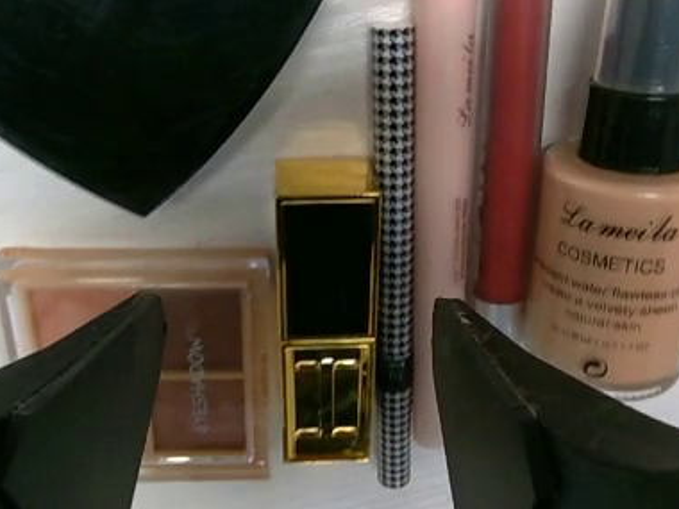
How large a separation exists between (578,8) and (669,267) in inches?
2.33

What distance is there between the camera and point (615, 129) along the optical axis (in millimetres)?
143

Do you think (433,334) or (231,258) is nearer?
(433,334)

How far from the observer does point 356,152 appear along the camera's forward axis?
0.540 ft

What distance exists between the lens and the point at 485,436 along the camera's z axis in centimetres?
10.0

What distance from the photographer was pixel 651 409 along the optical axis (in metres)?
0.208

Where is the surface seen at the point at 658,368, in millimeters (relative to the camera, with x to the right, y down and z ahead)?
(70, 25, 157)

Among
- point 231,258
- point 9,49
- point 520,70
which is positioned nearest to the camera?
point 9,49

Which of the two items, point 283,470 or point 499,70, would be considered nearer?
point 499,70

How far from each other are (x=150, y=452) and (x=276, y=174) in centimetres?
8.8

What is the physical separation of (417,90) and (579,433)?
0.308ft

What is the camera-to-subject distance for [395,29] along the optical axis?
147mm

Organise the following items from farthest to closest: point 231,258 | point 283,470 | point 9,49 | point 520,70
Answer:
point 283,470, point 231,258, point 520,70, point 9,49

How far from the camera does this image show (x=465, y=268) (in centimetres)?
17.1

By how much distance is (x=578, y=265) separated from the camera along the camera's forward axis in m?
0.152

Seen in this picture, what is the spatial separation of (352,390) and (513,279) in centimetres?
4.7

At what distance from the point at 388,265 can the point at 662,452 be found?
0.333 feet

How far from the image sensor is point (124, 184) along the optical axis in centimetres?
14.5

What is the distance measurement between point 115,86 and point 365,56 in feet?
0.180

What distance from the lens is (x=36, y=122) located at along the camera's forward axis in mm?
137

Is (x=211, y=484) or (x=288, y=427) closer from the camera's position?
(x=288, y=427)

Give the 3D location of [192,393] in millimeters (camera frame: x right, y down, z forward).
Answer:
(-39, 37, 185)

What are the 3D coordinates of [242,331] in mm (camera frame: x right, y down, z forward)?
(-25, 19, 176)
